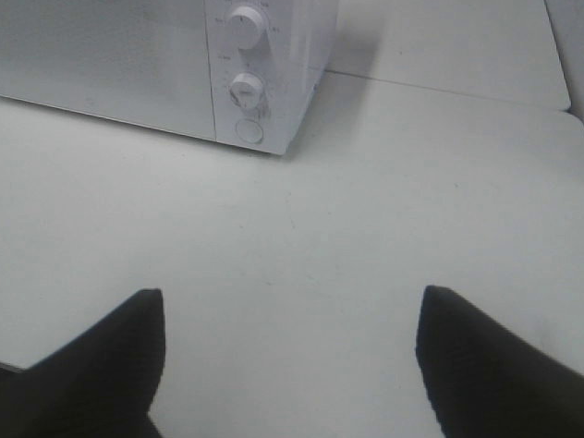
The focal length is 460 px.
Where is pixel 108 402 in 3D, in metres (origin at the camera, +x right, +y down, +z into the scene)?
(-0.034, 0.034, 0.087)

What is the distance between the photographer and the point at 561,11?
0.85 meters

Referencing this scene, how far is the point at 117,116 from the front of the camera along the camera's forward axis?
23.88 inches

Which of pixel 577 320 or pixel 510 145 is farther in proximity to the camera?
pixel 510 145

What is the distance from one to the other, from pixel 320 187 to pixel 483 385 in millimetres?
486

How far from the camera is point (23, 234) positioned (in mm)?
502

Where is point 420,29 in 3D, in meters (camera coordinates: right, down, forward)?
(0.243, -0.358, 0.862)

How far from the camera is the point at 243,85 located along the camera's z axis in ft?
1.63

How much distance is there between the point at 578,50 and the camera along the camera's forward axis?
2.457 feet

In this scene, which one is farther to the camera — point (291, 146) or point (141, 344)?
point (291, 146)

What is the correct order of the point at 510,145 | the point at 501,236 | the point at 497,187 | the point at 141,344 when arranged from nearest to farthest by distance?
the point at 141,344 < the point at 501,236 < the point at 497,187 < the point at 510,145

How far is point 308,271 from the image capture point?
0.48 meters

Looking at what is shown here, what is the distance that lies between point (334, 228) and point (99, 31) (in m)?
0.34

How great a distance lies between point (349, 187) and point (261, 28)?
0.711 ft

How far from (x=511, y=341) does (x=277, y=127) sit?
479 millimetres

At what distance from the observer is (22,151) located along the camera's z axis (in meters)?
0.59

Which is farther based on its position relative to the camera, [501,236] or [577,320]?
[501,236]

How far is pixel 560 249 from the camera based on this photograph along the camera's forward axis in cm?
51.9

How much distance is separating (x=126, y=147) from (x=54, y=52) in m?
0.14

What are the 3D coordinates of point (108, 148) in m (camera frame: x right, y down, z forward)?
(-0.239, -0.092, 0.602)

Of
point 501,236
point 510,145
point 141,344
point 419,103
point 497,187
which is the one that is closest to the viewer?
point 141,344

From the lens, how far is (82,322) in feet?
1.43

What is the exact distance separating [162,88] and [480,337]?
1.743 ft
